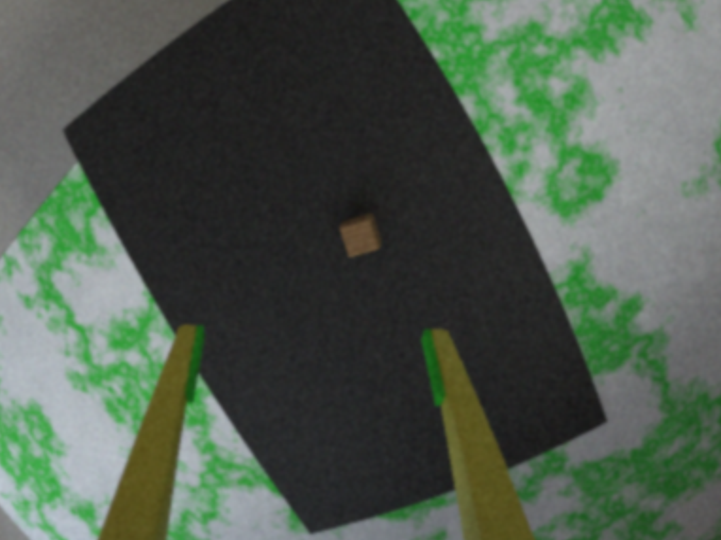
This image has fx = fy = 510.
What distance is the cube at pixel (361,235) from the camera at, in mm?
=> Roughly 332 mm.
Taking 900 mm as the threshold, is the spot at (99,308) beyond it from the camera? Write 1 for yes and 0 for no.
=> 0
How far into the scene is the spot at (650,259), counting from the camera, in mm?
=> It's about 337 mm away.
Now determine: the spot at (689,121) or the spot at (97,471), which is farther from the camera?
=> Looks like the spot at (97,471).
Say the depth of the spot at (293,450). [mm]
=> Looks like 410 mm.
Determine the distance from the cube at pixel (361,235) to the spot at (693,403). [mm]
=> roughly 318 mm
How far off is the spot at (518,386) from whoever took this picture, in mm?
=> The camera is 373 mm from the spot at (518,386).
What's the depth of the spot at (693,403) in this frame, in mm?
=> The camera is 364 mm from the spot at (693,403).
